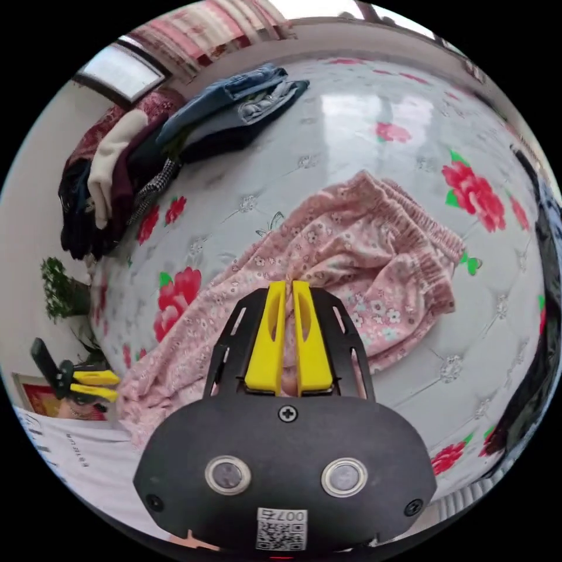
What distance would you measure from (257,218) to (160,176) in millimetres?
386

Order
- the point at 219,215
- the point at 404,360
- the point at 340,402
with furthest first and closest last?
1. the point at 219,215
2. the point at 404,360
3. the point at 340,402

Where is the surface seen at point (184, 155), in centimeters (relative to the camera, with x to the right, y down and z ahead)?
(-25.4, -34.6, 30.8)

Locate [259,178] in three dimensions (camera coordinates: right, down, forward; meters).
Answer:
(-0.034, -0.176, 0.236)

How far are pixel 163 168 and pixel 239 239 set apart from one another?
41.1 centimetres

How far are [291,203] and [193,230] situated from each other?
0.625ft

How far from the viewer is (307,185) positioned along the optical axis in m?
0.201

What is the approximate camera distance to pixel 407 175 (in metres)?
0.152

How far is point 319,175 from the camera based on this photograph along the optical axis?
0.647 feet

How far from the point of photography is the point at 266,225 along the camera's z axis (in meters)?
0.212

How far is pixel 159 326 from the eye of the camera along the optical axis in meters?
0.272

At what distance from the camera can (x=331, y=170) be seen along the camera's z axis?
0.632 ft

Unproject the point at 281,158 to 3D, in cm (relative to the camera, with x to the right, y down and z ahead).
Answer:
(0.2, -21.5, 22.8)

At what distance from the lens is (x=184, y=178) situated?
34.1 centimetres

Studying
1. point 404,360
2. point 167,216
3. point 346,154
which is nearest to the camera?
point 404,360

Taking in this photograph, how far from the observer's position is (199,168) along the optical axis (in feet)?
1.049

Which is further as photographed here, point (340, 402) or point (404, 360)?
point (404, 360)

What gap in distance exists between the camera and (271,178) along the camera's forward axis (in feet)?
0.742

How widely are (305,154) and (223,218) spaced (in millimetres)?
169

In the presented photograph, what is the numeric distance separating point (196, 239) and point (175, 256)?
0.062 meters

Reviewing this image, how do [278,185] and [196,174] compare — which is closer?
[278,185]

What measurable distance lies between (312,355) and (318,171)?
23.9cm

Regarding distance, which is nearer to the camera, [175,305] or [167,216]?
[175,305]
